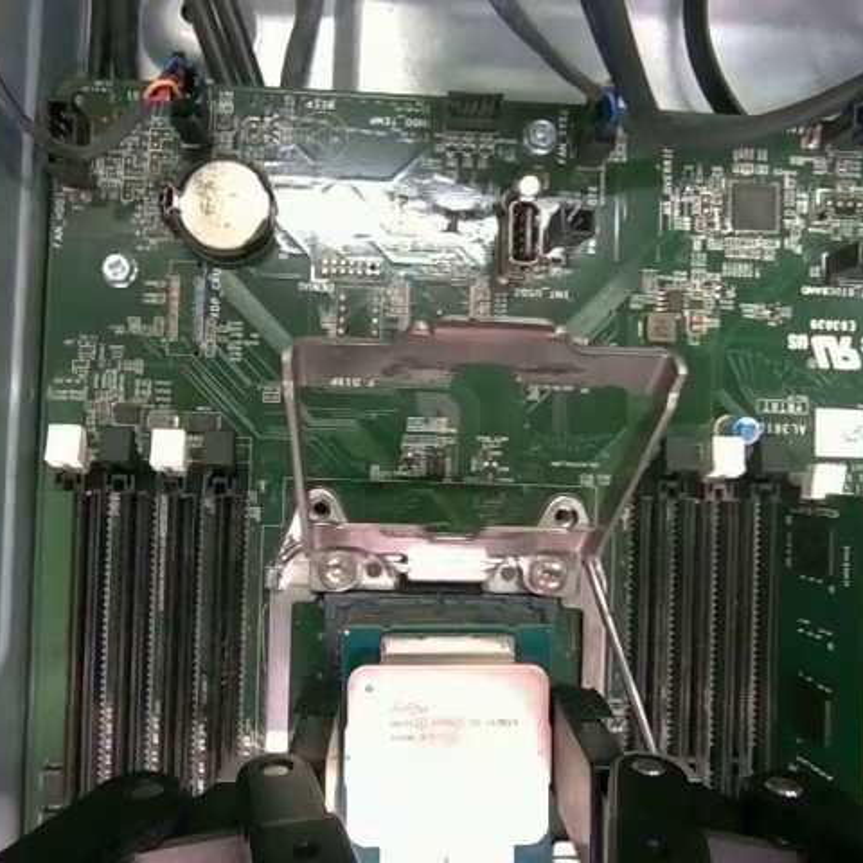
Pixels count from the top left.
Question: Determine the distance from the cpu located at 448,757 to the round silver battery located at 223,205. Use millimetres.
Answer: 128mm

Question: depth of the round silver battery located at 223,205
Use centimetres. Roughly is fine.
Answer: 16cm

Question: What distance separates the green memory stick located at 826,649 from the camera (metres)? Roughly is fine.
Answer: 0.14m

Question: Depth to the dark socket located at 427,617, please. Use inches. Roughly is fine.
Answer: 6in

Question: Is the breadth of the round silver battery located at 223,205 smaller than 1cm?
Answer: no

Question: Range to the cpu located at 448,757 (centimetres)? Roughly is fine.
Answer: 15cm

